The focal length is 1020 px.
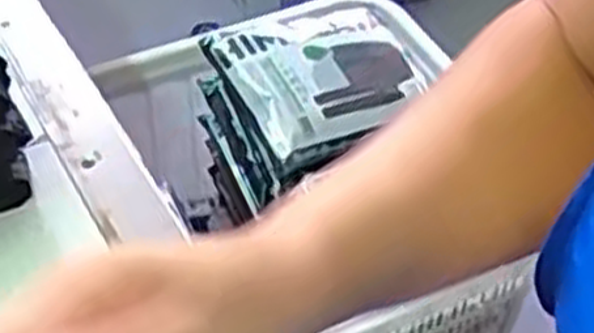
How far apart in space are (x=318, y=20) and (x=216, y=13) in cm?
113.5

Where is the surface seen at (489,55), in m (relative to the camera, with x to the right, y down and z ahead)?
(0.081, -0.046, 0.427)

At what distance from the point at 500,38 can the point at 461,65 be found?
21mm

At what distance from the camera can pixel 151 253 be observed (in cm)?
29.9

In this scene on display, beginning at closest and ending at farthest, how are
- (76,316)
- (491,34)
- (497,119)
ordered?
1. (76,316)
2. (497,119)
3. (491,34)

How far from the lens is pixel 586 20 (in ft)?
1.33

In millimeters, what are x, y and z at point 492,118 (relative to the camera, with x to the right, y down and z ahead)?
(74, -18, 386)

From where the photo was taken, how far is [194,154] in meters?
1.71

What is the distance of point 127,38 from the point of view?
9.062 feet

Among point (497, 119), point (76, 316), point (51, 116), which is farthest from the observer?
point (51, 116)

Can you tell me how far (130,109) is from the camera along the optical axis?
5.302 ft

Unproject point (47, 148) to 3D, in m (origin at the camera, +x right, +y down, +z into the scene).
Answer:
(-0.180, -0.013, 0.738)

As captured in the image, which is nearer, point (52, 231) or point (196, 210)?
point (52, 231)

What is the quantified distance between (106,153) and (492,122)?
411 mm

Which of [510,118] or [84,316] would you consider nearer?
[84,316]

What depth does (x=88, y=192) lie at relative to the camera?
2.302 feet

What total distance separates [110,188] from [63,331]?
44.5 centimetres

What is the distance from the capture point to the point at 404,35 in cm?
153.8

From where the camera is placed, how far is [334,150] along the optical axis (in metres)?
1.41

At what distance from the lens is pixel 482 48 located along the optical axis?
0.43 metres

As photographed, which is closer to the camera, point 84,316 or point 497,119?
point 84,316

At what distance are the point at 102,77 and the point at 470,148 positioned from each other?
1273 millimetres

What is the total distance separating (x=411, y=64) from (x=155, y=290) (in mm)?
1252
